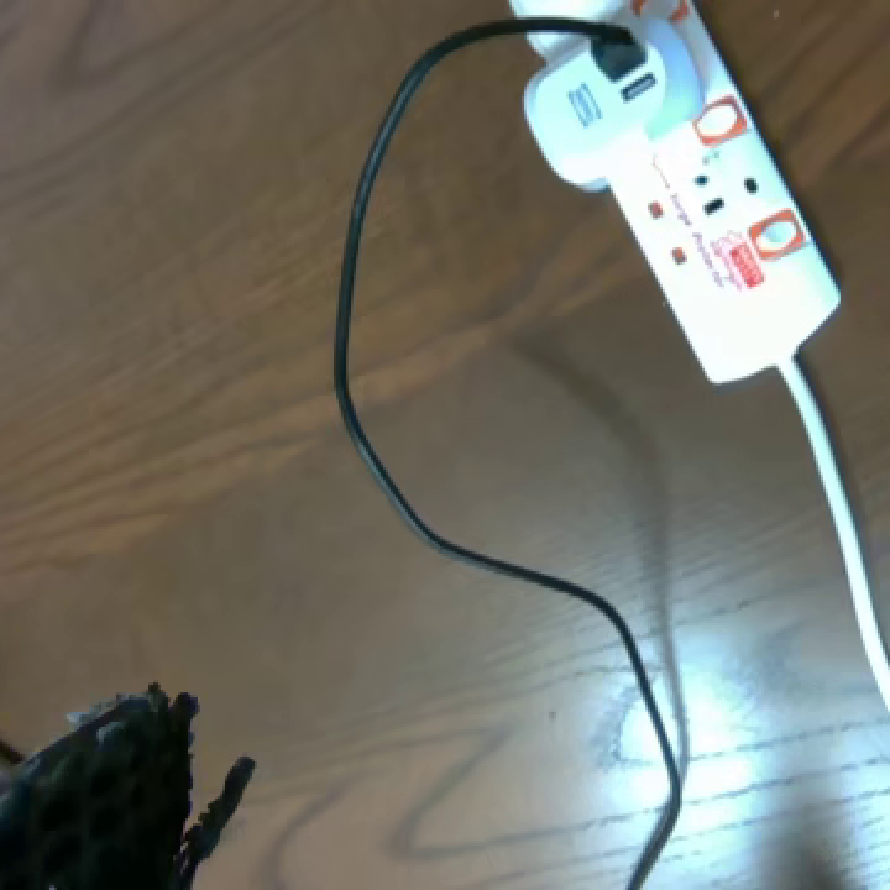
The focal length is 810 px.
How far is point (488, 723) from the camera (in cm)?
43.1
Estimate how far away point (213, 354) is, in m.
0.442
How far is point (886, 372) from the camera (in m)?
0.360
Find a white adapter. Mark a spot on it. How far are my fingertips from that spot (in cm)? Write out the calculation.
Where the fingertips would meet: pixel (554, 736), depth ~ 9.5 cm
White adapter: pixel (644, 127), depth ~ 31.8 cm
Ahead = object depth - fingertip depth = 31.8 - 9.5 = 22.3 cm
Right of the fingertips ~ 3.5 cm
Down from the fingertips ~ -16.0 cm
Total distance = sqrt(ahead**2 + right**2 + down**2) = sqrt(22.3**2 + 3.5**2 + (-16.0)**2) = 27.7 cm
